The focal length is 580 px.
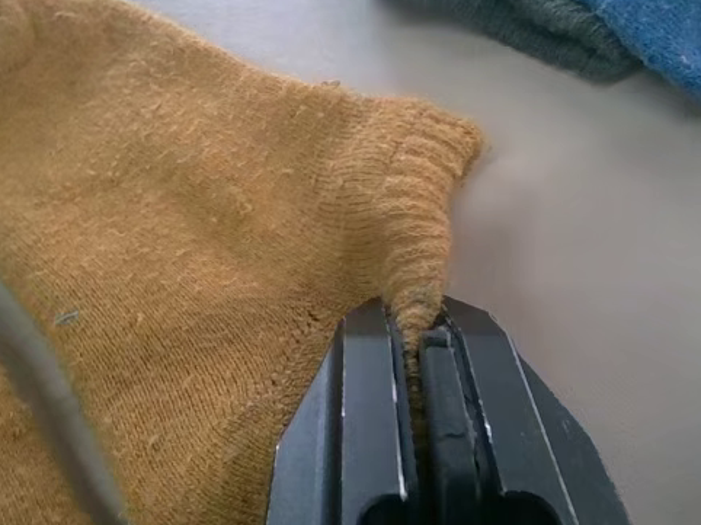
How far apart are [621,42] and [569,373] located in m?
0.074

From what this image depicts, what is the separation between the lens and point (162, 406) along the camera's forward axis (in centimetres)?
9.4

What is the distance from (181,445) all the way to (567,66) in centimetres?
11.6

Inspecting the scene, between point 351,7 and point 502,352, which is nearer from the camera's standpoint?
point 502,352

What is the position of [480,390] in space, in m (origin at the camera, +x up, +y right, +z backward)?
(-0.015, 0.015, -0.068)

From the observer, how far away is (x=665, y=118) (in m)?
0.124

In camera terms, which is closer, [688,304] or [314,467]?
[314,467]

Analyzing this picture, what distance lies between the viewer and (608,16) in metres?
0.121

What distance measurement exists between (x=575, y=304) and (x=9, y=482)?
0.325 ft

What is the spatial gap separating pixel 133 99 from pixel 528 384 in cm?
10.8

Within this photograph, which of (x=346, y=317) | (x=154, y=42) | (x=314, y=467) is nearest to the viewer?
(x=314, y=467)

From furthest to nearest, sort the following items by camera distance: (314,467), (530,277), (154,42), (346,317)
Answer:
1. (154,42)
2. (530,277)
3. (346,317)
4. (314,467)

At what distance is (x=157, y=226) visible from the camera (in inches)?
4.45

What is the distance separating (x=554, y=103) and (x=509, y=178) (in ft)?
0.080

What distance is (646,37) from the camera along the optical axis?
117 mm

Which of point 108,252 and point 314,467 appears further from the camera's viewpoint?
point 108,252

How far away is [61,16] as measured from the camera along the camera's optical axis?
139 mm

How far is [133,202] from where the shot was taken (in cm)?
11.7

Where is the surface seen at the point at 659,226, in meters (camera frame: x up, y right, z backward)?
(0.007, 0.061, -0.112)

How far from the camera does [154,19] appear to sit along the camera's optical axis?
140 millimetres

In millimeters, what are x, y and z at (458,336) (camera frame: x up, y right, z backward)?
(-10, 15, -81)

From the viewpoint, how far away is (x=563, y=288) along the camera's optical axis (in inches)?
4.18

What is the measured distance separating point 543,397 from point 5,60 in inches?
5.62
